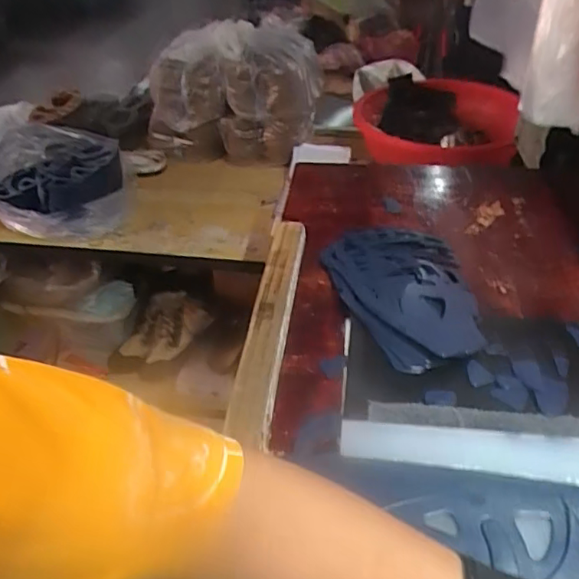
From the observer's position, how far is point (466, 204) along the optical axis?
0.800 metres

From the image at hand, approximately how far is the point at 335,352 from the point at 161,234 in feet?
2.197

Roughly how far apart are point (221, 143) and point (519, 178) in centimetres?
72.1

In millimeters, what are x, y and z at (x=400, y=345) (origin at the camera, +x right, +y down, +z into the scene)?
(108, 54, 547)

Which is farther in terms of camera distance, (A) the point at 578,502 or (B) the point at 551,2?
(B) the point at 551,2

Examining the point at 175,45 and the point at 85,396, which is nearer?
the point at 85,396

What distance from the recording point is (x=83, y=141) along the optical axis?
48.37 inches

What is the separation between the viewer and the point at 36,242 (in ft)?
3.700

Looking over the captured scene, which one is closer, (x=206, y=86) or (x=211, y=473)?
(x=211, y=473)

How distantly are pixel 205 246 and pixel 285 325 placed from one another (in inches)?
22.44

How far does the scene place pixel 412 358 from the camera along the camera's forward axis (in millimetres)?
536

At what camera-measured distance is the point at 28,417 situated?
23.7 centimetres

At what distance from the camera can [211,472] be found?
0.268m

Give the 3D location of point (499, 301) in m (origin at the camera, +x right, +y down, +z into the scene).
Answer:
(0.234, 0.013, 0.623)

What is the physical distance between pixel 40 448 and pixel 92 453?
0.022 meters

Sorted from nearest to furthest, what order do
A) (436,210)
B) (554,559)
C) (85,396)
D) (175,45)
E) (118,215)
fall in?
(85,396) < (554,559) < (436,210) < (118,215) < (175,45)

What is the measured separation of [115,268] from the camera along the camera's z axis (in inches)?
56.61

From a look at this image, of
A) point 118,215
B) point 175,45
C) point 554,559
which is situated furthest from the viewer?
point 175,45

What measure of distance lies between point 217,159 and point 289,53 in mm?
291

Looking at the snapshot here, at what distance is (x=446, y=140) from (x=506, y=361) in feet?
2.590

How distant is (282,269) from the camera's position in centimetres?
65.0

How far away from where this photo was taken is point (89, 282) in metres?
1.398

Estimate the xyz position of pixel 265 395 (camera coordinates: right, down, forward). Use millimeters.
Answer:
(-21, 94, 497)
